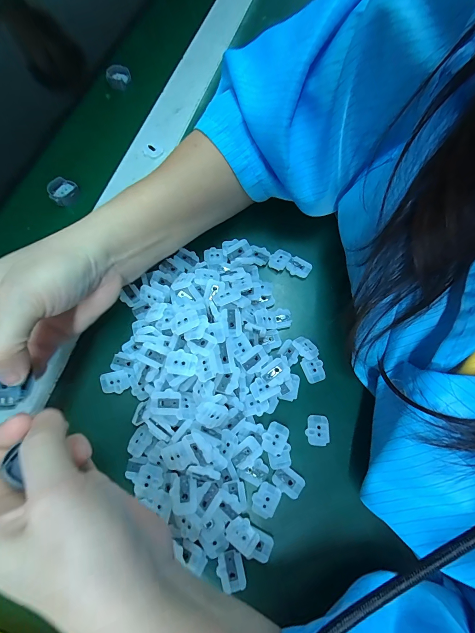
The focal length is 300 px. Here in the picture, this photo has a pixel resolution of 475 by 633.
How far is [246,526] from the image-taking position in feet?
0.68

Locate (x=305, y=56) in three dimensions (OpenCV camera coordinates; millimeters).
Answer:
(46, -176, 205)

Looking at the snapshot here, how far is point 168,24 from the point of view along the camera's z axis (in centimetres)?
52.5

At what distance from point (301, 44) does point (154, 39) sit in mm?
461

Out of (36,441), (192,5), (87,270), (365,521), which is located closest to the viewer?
(36,441)

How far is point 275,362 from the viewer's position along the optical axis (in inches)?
9.30

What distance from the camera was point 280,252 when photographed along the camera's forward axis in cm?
28.6

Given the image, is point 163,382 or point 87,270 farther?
point 163,382

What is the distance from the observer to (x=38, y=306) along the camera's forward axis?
163 mm

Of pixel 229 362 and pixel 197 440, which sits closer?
pixel 197 440

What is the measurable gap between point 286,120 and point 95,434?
284 millimetres

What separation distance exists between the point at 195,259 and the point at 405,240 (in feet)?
0.57

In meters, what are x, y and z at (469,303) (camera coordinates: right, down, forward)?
(0.124, -0.007, 0.162)

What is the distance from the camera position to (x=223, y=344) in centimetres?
22.5

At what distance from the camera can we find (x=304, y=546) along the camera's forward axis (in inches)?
8.33

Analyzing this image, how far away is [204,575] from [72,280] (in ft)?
0.67

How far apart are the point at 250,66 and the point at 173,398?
0.836 feet

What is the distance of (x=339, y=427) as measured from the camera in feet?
0.77

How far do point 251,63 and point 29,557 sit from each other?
32.3cm

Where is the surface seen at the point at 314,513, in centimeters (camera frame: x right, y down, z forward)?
(5.5, 14.2, 21.9)

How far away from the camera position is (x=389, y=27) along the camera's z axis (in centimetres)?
17.2

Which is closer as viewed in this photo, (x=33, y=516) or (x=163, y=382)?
(x=33, y=516)

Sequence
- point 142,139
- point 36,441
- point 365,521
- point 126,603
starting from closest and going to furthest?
point 126,603 → point 36,441 → point 365,521 → point 142,139
